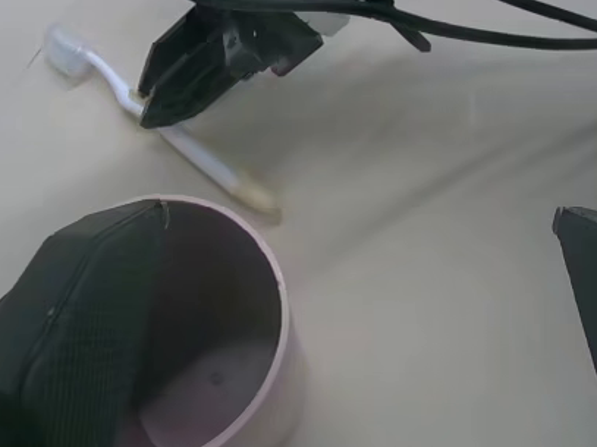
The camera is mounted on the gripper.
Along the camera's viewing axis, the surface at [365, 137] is 31.3 centimetres out.
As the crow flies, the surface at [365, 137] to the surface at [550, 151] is 9.8 centimetres.
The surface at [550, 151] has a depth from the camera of 29.6 centimetres.
